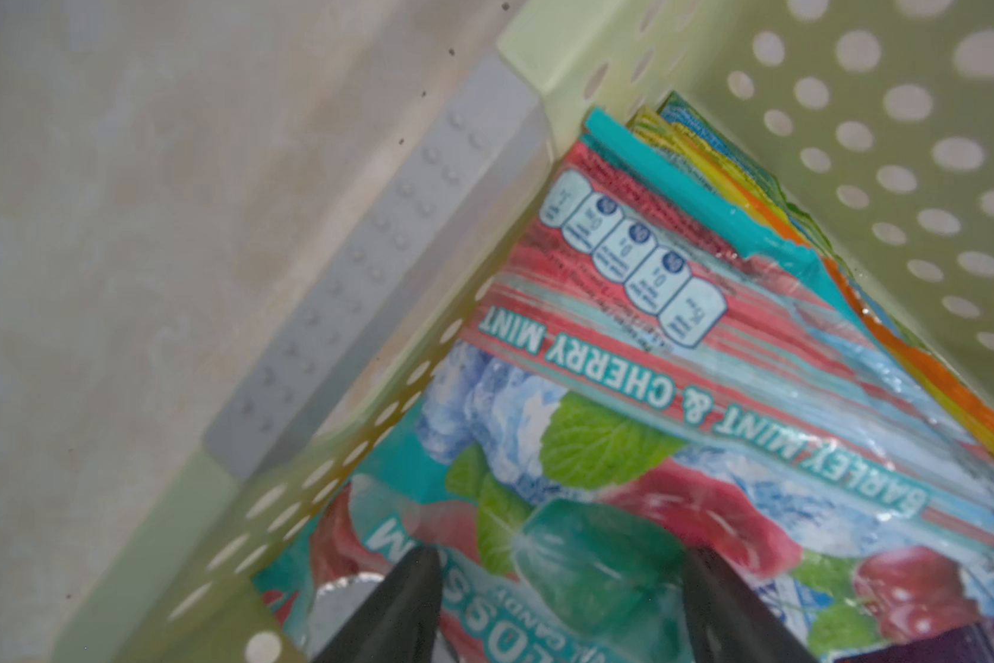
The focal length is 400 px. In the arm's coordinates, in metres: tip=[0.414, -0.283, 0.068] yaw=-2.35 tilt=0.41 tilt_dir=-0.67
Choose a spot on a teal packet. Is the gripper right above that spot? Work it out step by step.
Teal packet: at (643, 437)
Spot straight below the gripper: (549, 560)
Offset right in the image ≈ 0.019 m
Offset up in the image ≈ 0.032 m
Image right, in the arm's axes = (cos(yaw), sin(yaw)) = (cos(-2.35), sin(-2.35)) = (-0.703, -0.711)
Image up, in the arm's axes = (-sin(yaw), cos(yaw)) = (0.711, -0.703)
Move = offset right * image right + offset up * image up = 0.019 * (-0.703, -0.711) + 0.032 * (0.711, -0.703) = (0.009, -0.036) m
Target = tip + move = (0.414, -0.283) + (0.009, -0.036) = (0.423, -0.319) m
Distance to move = sqrt(0.009^2 + (-0.036)^2) = 0.037 m
Lined up (within 0.02 m)? 0.037 >= 0.02, so no
